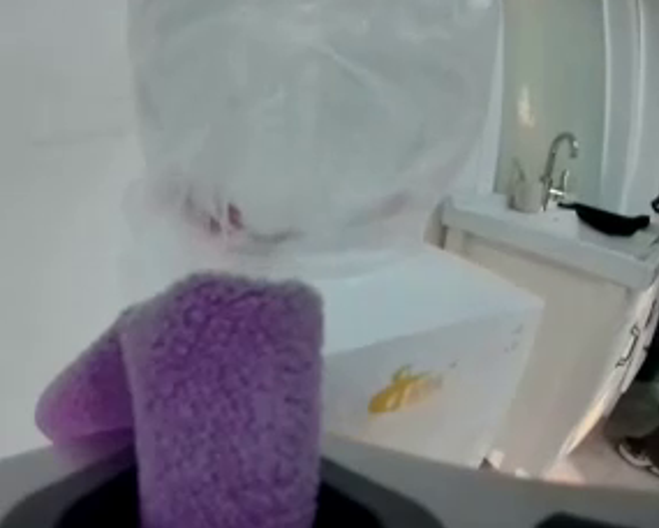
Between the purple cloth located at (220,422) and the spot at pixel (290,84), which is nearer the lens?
The purple cloth located at (220,422).
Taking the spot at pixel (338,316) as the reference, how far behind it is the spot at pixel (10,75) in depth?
~6.7 in.
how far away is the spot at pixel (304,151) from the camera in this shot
~7.1 in.
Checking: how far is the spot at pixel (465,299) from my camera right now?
~9.0 in.
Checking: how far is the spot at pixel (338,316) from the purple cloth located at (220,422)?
~5.3 in.
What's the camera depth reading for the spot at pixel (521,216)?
~38.3 in.
